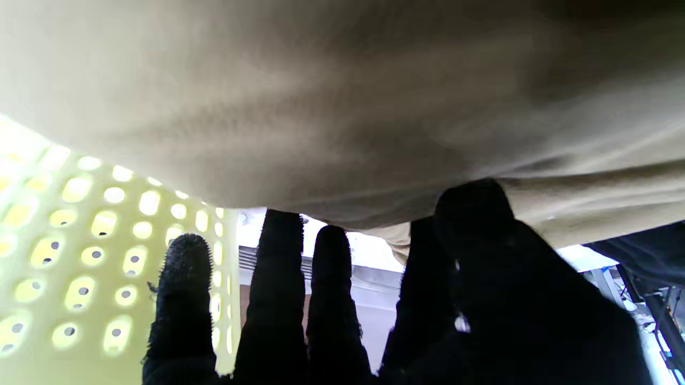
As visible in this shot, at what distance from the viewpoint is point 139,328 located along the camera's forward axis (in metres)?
0.14

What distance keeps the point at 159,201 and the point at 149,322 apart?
68 millimetres

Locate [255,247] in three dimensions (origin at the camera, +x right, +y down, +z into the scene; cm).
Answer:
(-12.4, 8.0, 46.0)

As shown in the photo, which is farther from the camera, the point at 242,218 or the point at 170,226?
the point at 242,218

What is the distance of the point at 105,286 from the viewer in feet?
0.45

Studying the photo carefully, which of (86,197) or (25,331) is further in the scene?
(86,197)

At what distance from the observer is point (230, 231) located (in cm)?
22.1

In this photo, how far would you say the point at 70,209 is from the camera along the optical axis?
0.14 meters

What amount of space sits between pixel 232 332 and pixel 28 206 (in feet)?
0.42

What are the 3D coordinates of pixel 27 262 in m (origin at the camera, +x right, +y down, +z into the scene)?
(-0.136, 0.029, 0.127)

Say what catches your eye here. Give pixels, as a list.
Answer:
- fabric (343,97)

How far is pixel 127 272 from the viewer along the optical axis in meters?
0.14

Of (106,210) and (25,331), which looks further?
(106,210)

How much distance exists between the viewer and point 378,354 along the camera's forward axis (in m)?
0.64

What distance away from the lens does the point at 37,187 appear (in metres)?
0.15

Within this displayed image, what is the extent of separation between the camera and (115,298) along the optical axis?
0.14m

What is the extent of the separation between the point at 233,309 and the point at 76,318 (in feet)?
0.29
